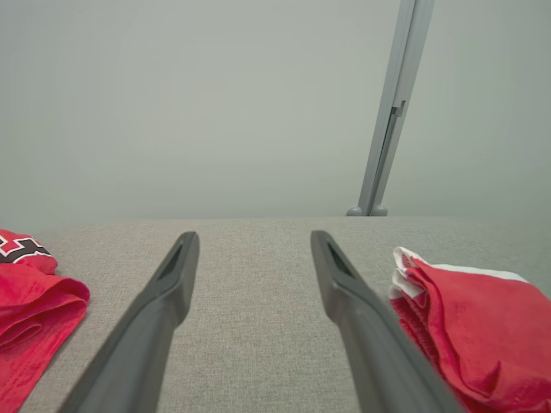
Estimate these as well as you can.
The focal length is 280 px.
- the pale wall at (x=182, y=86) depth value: 58.5 centimetres
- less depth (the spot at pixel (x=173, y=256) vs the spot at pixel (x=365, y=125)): The spot at pixel (x=173, y=256)
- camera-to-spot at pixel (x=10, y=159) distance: 60.7 centimetres
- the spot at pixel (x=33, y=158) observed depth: 61.2 centimetres
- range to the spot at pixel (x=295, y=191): 71.9 centimetres
